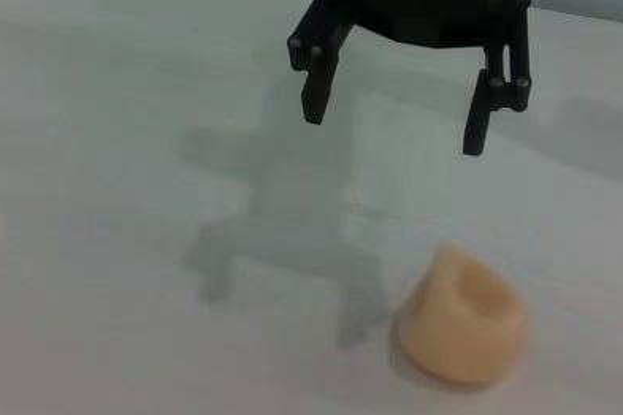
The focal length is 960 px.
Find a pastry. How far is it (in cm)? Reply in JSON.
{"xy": [463, 317], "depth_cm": 41.6}
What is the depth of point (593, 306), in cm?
50.5
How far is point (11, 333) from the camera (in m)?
0.430
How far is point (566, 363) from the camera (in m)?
0.460
